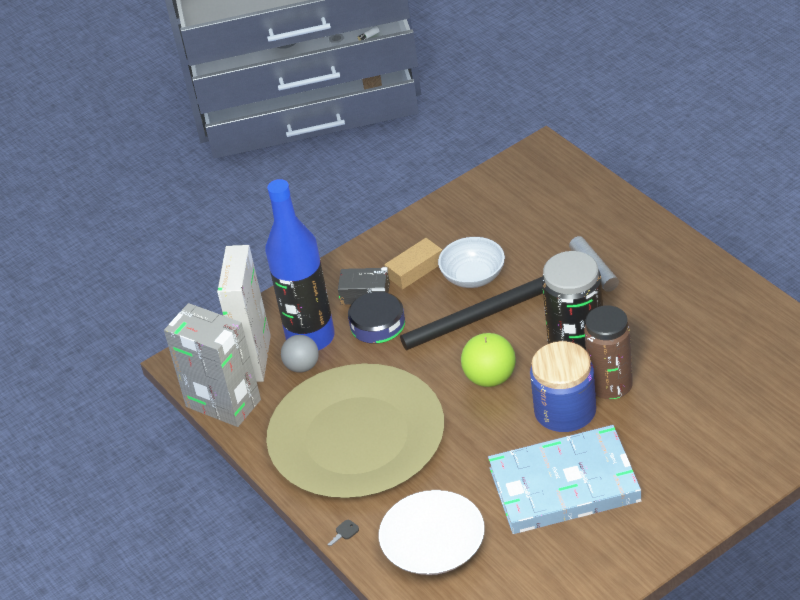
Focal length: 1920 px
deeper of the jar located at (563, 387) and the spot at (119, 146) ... spot at (119, 146)
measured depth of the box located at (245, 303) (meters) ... 2.78
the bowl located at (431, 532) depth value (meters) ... 2.63
